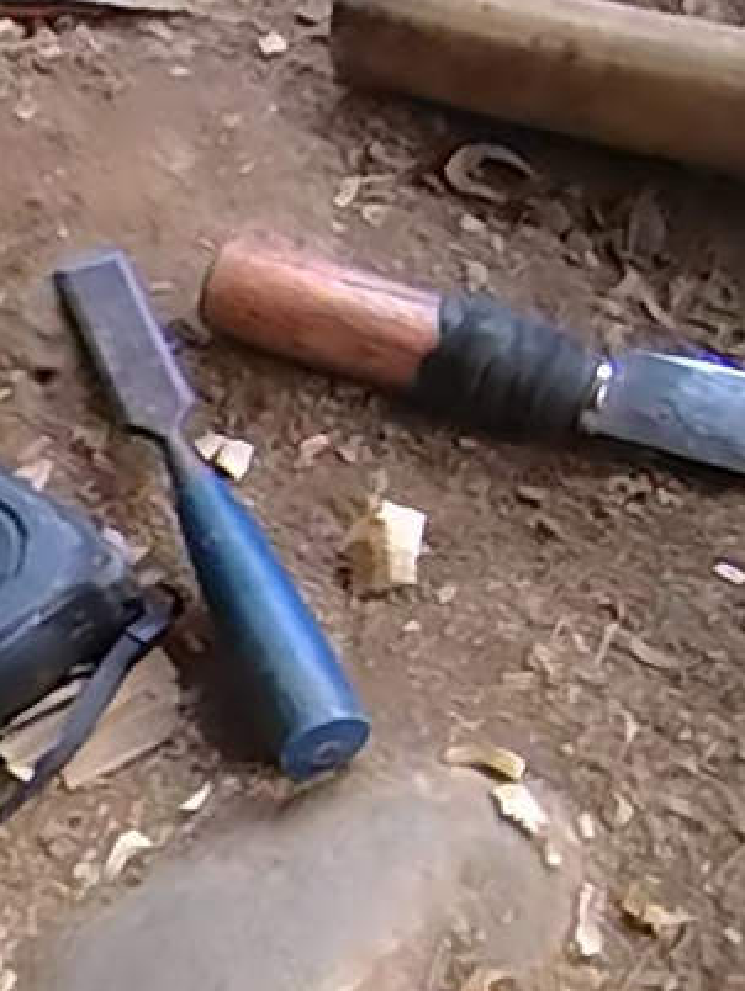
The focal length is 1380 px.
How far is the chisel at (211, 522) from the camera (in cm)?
43.8
